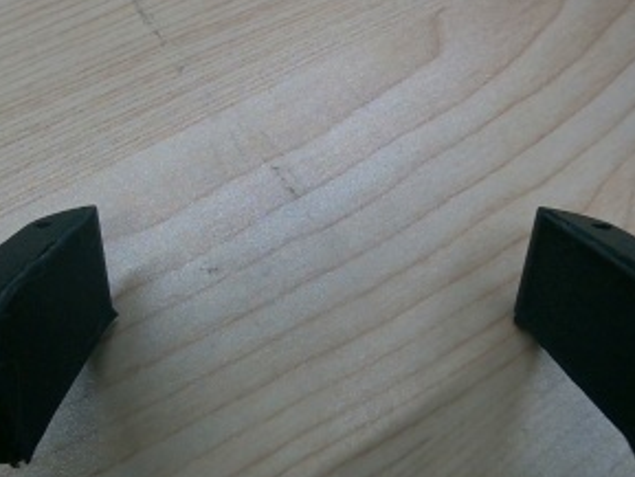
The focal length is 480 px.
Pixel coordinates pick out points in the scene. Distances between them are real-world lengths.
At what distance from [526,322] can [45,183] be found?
110 mm

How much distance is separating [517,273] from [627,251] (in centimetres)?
3.8

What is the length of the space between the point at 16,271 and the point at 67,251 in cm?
1.0

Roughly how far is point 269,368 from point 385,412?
0.024 meters

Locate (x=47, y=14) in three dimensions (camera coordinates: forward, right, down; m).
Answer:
(0.126, -0.074, -0.062)

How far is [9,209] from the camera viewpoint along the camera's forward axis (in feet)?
0.334

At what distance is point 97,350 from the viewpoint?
9.2 cm

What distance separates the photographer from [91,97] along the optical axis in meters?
0.116

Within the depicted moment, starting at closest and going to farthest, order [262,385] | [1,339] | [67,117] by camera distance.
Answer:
[1,339], [262,385], [67,117]

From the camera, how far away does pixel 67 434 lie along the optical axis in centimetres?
8.5

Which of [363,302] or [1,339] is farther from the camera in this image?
[363,302]

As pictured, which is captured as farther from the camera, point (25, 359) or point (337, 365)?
point (337, 365)

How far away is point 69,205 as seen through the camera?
10.4cm

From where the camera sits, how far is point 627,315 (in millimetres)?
67

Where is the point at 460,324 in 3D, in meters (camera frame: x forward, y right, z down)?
(0.102, 0.030, 0.018)

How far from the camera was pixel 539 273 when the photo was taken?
0.284ft

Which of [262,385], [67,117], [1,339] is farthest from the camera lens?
[67,117]

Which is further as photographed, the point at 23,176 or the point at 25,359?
the point at 23,176

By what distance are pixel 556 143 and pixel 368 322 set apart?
68 millimetres

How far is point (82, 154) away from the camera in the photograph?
0.358ft

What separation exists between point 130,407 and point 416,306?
0.201ft

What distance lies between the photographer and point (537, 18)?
0.463ft

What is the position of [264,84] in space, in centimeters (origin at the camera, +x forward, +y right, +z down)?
(12.3, -1.4, -4.0)
